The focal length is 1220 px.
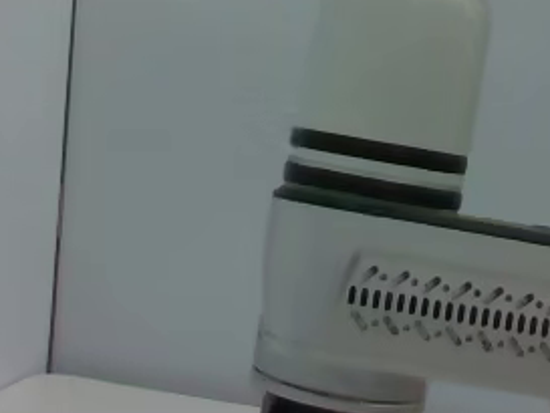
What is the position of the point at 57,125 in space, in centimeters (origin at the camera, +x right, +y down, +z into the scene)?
(-16.6, -6.1, 93.3)

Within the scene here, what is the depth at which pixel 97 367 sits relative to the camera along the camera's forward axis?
0.970 metres

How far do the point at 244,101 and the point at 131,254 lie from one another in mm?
149

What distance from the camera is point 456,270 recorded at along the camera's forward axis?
1.339 ft

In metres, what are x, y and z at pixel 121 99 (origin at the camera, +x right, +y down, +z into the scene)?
(-0.118, -0.083, 0.944)

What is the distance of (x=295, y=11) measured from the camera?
91.4 cm

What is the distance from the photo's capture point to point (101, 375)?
3.195 ft

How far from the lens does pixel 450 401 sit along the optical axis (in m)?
0.937

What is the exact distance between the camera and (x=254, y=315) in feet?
3.097

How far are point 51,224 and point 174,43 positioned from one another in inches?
6.62

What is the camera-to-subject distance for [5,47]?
839mm

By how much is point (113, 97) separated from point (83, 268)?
136mm

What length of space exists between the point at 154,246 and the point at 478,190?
0.252 metres

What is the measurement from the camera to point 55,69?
92.1 centimetres

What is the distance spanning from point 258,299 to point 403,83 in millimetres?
540

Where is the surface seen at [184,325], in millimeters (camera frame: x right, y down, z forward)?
(-70, 91, 954)

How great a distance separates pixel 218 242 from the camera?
0.942m
